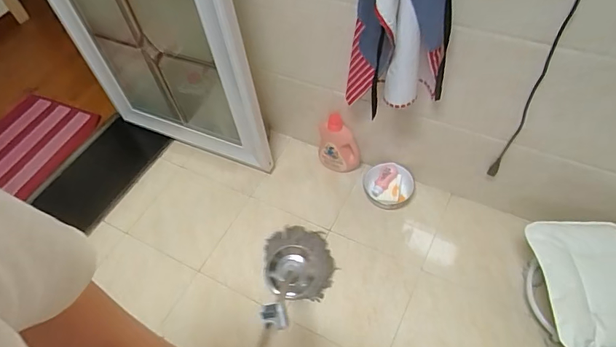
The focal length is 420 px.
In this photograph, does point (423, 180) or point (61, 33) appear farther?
point (61, 33)

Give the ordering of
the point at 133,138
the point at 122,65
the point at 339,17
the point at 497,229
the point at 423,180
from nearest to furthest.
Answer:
the point at 339,17 → the point at 497,229 → the point at 423,180 → the point at 122,65 → the point at 133,138

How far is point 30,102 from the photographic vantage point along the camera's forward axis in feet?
6.898

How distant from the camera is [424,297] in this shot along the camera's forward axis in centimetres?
123.1

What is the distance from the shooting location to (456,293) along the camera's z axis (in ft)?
4.029

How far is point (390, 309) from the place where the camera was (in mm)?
1213

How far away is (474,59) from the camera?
1.032 metres

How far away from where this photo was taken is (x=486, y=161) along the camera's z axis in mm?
1247

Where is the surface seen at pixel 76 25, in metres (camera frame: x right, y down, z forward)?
(-0.791, -0.505, 1.437)

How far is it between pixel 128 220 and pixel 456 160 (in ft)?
3.736

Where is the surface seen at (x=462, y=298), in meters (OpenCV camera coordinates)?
(0.447, 0.362, 1.218)

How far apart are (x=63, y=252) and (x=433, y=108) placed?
1069 millimetres

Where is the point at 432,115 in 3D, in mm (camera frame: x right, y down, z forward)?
(362, -168, 1219)

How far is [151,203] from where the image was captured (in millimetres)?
1544

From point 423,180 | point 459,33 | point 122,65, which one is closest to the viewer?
point 459,33

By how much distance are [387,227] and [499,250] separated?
0.343m

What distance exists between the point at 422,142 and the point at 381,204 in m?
0.247

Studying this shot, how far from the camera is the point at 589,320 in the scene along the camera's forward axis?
0.960m

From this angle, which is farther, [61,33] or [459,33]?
[61,33]

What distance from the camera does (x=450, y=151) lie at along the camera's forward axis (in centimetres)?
128.5

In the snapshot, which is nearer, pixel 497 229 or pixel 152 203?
pixel 497 229

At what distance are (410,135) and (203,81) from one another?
0.723 metres

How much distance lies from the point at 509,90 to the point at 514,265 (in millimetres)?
527
